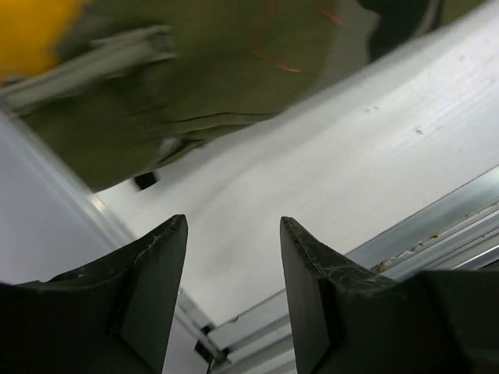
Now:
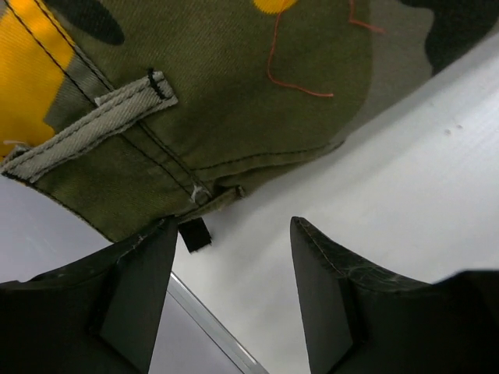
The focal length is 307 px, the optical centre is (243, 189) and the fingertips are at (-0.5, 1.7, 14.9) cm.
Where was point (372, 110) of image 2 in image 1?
[319, 86]
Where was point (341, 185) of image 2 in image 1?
[280, 146]
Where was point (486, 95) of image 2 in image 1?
[399, 85]
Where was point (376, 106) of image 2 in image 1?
[323, 83]
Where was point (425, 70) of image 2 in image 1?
[362, 59]
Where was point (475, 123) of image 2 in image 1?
[388, 106]
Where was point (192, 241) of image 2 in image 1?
[141, 179]
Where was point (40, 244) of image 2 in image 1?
out of view
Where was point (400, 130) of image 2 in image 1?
[333, 104]
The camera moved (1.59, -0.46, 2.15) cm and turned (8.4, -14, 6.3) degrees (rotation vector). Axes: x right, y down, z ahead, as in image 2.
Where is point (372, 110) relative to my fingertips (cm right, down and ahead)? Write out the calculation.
Same point in image 1: (319, 86)
Lens distortion: too large to triangulate
Depth ~ 15.4 cm
Right of the camera = (x - centre x) * depth / focal length = (372 - 243) * 15.4 / 307 = 6.5 cm
Down from the camera = (y - centre y) * depth / focal length = (110 - 189) * 15.4 / 307 = -4.0 cm
Offset = (right, down, depth) - fingertips = (6.5, -4.0, 15.4) - (-0.5, 1.7, 14.9) = (7.0, -5.7, 0.5) cm
Between the fingers? no
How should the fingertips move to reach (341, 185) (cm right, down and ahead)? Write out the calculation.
Same point in image 1: (280, 146)
Lens distortion: small, but there's too little parallax to triangulate reliably
Depth ~ 18.0 cm
Right of the camera = (x - centre x) * depth / focal length = (341 - 243) * 18.0 / 307 = 5.7 cm
Down from the camera = (y - centre y) * depth / focal length = (185 - 189) * 18.0 / 307 = -0.2 cm
Offset = (right, down, depth) - fingertips = (5.7, -0.2, 18.0) - (-0.5, 1.7, 14.9) = (6.2, -1.9, 3.1) cm
Between the fingers? no
